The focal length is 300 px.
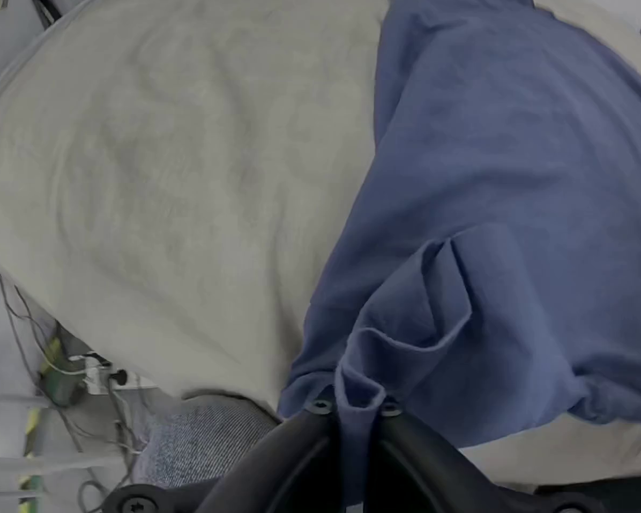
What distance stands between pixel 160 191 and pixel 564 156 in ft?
0.870

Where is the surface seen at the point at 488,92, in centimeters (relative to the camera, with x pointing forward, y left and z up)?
(18.4, -12.3, 12.5)

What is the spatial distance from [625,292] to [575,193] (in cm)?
7.4

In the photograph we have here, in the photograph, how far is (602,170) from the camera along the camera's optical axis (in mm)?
157

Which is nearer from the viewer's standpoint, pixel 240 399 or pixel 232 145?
pixel 240 399

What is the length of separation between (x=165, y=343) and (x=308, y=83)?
18.0cm

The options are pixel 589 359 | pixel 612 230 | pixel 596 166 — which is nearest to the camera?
pixel 589 359

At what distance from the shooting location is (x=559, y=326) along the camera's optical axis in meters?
0.121

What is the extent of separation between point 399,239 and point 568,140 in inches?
6.77

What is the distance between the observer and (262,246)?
143 millimetres

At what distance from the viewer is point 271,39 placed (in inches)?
8.48

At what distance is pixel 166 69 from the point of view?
208 mm

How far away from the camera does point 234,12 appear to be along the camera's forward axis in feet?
0.816

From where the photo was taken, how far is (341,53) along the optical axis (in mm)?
201

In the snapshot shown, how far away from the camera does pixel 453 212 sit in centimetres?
14.2

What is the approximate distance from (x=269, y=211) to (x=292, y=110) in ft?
0.241

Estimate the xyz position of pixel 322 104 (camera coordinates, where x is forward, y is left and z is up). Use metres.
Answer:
(0.177, 0.001, 0.095)

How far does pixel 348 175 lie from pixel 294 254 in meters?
0.051

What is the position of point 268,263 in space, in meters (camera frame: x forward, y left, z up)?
(0.140, 0.024, -0.003)

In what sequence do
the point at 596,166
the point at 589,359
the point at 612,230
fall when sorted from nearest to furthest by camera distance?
1. the point at 589,359
2. the point at 612,230
3. the point at 596,166

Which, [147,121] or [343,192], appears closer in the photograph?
[343,192]

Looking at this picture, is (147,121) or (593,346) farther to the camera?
(147,121)

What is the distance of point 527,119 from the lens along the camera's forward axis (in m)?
0.174
